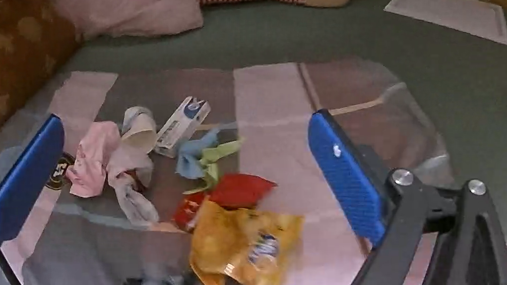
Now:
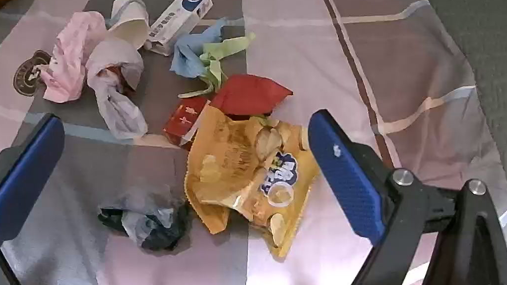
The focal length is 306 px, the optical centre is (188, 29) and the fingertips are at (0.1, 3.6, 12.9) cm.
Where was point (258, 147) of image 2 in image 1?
[246, 230]
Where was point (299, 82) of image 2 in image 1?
[282, 174]
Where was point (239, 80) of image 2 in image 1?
[231, 178]
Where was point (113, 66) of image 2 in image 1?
[129, 170]
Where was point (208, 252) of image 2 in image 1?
out of view
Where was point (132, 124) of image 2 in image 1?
[146, 214]
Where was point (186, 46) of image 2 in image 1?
[188, 151]
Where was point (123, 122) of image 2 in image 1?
[139, 213]
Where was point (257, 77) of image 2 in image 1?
[246, 175]
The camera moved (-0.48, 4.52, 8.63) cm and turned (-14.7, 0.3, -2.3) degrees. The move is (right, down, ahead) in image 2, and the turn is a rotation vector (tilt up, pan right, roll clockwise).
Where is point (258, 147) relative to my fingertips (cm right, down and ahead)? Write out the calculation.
Same point in image 1: (246, 230)
Lens distortion: too large to triangulate
Depth by eye ≈ 23.9 cm
Right of the camera ≈ 5.8 cm
Down from the camera ≈ 9.9 cm
From the fingertips = (right, down, depth) - fingertips = (5.8, 9.9, 23.9) - (0.1, 3.6, 12.9) = (5.7, 6.3, 11.0) cm
Between the fingers? no
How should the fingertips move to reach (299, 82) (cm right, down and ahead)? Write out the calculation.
Same point in image 1: (282, 174)
Lens distortion: too large to triangulate
Depth by eye ≈ 35.7 cm
Right of the camera ≈ 13.7 cm
Down from the camera ≈ 6.6 cm
From the fingertips = (right, down, depth) - fingertips = (13.7, 6.6, 35.7) - (0.1, 3.6, 12.9) = (13.6, 3.0, 22.8) cm
Between the fingers? no
